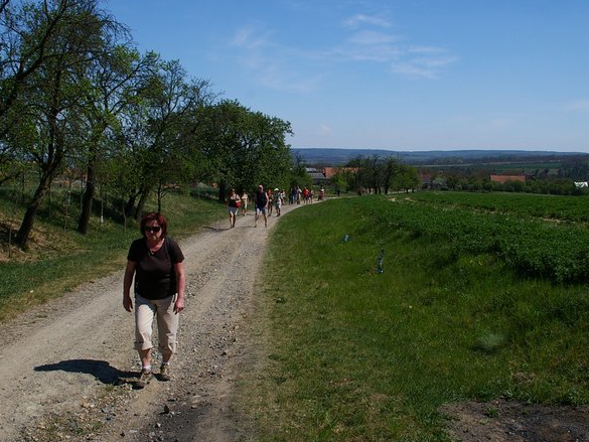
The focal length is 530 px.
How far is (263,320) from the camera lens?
363 inches

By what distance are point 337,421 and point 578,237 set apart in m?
8.36

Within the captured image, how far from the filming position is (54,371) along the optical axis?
244 inches

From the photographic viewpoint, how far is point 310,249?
1724 cm

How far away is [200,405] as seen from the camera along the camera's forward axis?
18.5 ft

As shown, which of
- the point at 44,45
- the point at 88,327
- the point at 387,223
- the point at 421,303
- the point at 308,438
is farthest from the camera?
the point at 387,223

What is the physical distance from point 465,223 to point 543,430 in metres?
10.8

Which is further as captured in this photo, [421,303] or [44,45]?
[44,45]

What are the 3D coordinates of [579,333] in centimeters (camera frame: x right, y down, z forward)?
(347, 138, 685)

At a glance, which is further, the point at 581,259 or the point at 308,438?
the point at 581,259

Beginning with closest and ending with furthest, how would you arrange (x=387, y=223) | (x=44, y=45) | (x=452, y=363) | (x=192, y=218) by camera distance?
1. (x=452, y=363)
2. (x=44, y=45)
3. (x=387, y=223)
4. (x=192, y=218)

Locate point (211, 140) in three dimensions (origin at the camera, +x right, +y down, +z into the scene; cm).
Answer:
(-863, -840, 5486)

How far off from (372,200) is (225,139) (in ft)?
78.4

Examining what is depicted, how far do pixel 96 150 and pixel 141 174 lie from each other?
791 centimetres

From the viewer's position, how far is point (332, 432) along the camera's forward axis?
4937 millimetres

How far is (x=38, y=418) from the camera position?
16.4 ft

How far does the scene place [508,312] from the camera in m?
8.11

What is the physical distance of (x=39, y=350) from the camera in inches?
275

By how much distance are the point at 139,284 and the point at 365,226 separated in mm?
14581

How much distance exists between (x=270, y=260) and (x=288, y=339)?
7.95 metres

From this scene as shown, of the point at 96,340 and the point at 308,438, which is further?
the point at 96,340

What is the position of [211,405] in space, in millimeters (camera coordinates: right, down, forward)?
(-879, 1952, 5629)

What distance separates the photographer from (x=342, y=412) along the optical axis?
211 inches
